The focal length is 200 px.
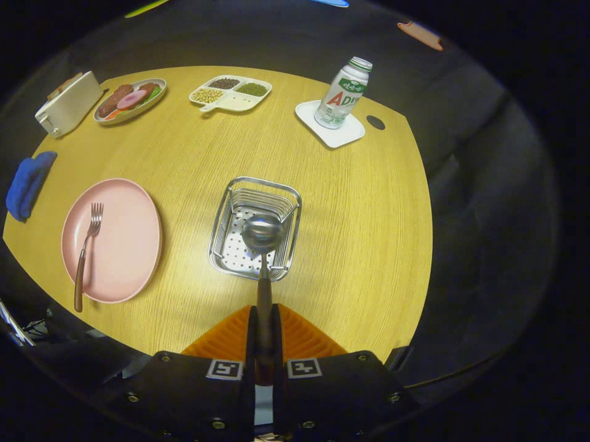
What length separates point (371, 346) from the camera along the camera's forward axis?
0.245 m

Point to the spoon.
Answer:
(263, 248)

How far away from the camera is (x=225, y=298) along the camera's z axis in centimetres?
23.1

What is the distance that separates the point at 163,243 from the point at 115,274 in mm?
105

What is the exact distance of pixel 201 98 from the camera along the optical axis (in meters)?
0.306

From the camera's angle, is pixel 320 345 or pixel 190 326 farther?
pixel 190 326

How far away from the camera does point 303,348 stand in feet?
0.267

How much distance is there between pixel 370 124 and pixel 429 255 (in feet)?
1.237

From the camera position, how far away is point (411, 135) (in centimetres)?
46.5

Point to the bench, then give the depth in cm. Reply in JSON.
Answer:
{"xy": [359, 215], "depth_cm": 32.1}

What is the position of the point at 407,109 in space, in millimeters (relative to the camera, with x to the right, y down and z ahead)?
(386, -409, 457)

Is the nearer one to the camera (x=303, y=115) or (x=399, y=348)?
(x=399, y=348)

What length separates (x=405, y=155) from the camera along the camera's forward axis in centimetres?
42.0

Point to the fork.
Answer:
[81,272]

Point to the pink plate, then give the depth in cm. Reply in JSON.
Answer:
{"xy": [123, 242], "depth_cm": 21.2}

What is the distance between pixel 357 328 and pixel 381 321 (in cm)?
4.8

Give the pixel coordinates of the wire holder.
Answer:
[238,248]

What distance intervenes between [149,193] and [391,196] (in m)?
0.434

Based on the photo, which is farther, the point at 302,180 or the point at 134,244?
the point at 302,180

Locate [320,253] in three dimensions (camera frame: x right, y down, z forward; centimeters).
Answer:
(3.8, 5.4, 28.2)

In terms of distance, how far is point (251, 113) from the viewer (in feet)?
1.122

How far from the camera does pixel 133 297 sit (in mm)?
193
